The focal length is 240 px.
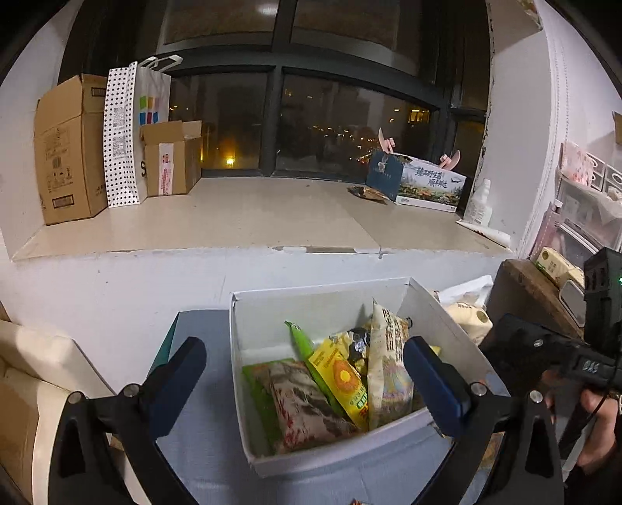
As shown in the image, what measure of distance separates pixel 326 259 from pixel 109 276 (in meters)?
0.410

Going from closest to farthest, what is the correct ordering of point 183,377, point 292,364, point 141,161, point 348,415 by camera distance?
point 183,377
point 348,415
point 292,364
point 141,161

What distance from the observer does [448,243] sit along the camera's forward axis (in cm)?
50.3

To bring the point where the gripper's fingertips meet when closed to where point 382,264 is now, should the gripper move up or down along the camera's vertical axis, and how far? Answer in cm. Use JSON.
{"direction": "up", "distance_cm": 4.3}

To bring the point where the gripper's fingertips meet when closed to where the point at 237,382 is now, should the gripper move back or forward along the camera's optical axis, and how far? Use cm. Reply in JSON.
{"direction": "forward", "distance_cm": 6.7}

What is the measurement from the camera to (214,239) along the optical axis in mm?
385

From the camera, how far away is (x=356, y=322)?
1.242 feet

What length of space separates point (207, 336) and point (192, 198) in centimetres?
37.6

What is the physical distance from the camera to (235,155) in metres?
0.778

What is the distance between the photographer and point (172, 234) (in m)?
0.386

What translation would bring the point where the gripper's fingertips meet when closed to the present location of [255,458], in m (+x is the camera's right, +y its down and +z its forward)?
(-0.038, 0.104, 0.001)

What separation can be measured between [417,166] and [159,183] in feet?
2.547

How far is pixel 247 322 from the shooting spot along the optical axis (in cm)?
31.9

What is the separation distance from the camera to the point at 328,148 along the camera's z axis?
2.708 ft

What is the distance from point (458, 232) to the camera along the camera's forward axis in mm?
595

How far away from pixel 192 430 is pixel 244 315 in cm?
17.7

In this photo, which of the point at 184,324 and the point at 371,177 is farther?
the point at 371,177

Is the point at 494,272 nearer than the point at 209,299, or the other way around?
the point at 209,299

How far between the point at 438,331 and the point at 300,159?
76.4cm

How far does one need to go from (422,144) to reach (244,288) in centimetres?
97.2

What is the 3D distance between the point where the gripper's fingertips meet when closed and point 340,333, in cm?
26.0

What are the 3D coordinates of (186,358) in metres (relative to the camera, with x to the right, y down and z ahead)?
(-0.051, 0.038, 0.086)

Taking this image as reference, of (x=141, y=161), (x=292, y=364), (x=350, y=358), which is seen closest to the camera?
(x=292, y=364)

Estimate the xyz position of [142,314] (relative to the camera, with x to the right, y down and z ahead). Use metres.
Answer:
(-0.331, 0.091, 0.392)

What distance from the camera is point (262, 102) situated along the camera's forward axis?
684 millimetres

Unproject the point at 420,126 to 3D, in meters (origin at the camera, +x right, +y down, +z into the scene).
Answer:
(0.497, -0.619, 0.820)
